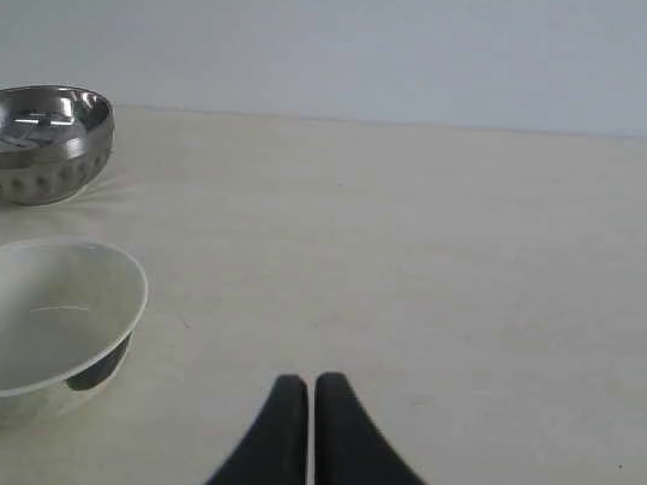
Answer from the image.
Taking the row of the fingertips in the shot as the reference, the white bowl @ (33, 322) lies above it.
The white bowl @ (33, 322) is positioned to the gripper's left.
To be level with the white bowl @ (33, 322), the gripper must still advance 24.4 cm.
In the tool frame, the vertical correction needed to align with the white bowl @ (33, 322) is 10.0 cm down.
